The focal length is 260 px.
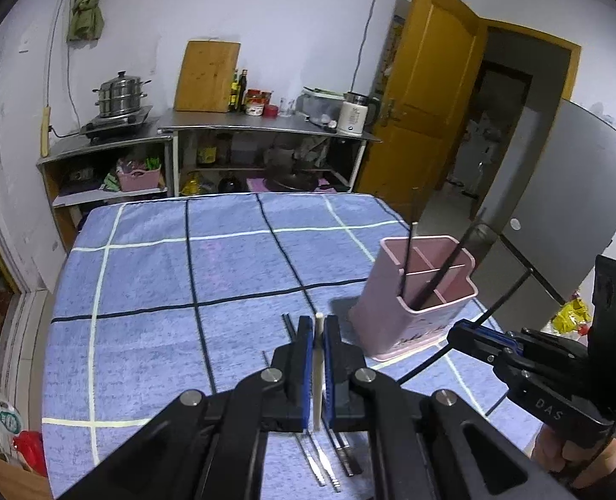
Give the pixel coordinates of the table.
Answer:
(150,286)

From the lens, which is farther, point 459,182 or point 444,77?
point 459,182

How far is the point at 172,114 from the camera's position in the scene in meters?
1.12

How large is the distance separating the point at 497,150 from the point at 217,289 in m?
4.29

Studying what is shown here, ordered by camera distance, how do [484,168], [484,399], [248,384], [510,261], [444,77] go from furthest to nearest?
[484,168] → [444,77] → [510,261] → [484,399] → [248,384]

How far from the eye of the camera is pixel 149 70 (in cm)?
100.5

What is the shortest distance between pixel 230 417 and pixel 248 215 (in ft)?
1.64

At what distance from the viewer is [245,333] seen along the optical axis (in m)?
0.33

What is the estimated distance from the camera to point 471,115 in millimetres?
2726

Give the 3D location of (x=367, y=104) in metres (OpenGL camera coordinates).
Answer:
(0.314, 0.786, -1.231)

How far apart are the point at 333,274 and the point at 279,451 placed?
29.5cm

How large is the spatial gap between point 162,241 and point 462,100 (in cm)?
210.3

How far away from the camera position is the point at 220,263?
412mm

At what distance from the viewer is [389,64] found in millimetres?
1283

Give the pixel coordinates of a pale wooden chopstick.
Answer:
(318, 371)

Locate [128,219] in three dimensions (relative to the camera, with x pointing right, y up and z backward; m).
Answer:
(-0.368, 0.063, -0.441)

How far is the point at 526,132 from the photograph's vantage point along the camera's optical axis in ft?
6.03

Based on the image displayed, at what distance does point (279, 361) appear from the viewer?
0.288 ft
